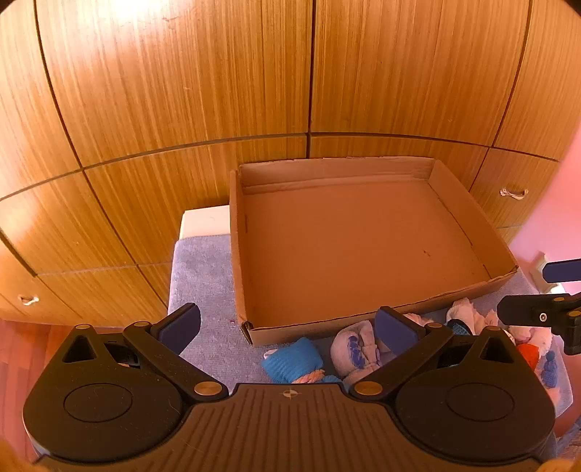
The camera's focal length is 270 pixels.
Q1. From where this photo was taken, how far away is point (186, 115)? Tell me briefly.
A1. Measured from the camera, point (186, 115) is 312 millimeters away.

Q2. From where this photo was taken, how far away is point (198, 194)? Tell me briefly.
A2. Measured from the camera, point (198, 194) is 416 millimeters away.

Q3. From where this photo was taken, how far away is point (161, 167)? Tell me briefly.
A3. Measured from the camera, point (161, 167) is 368 millimeters away.

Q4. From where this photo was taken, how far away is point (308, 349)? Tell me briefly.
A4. Measured from the camera, point (308, 349) is 211 millimeters away.

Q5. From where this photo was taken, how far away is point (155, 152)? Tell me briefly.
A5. Measured from the camera, point (155, 152) is 348 millimeters away.

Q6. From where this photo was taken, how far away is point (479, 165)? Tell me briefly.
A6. Measured from the camera, point (479, 165) is 376 millimeters away.

